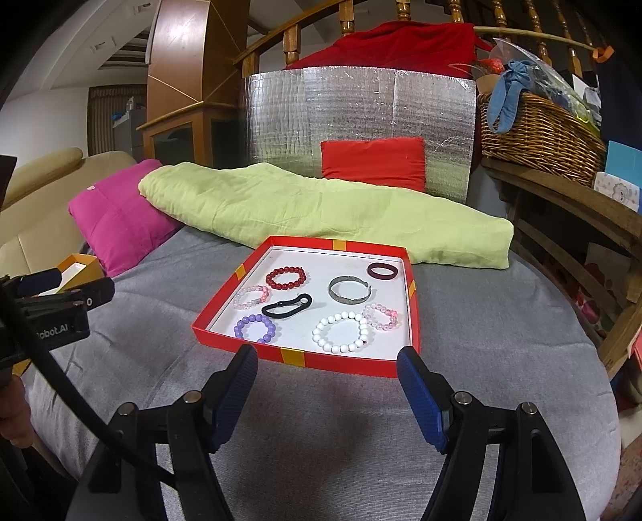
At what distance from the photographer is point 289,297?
1.153 feet

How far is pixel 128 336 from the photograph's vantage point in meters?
0.27

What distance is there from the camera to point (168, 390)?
213mm

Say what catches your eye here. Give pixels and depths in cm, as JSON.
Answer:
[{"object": "red tray", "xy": [304, 357], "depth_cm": 24.1}]

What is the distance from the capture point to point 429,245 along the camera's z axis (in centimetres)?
42.7

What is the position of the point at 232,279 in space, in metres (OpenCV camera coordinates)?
(-0.141, -0.005, 0.358)

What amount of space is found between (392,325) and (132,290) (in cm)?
46.1

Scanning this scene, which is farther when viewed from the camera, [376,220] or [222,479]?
[376,220]

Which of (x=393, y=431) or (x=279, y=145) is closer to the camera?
(x=393, y=431)

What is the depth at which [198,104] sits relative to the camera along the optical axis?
67.6 centimetres

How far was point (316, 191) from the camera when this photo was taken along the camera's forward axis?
1.709 ft

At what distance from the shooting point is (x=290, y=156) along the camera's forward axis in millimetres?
967

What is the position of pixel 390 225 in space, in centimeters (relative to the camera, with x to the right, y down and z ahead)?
(12.8, -11.4, 46.8)

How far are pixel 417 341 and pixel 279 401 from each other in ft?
0.51

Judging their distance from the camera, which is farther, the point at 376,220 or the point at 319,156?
the point at 319,156

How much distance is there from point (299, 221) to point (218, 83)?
2.935ft

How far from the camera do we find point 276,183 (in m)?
0.59

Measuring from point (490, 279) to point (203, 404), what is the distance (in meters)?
0.50
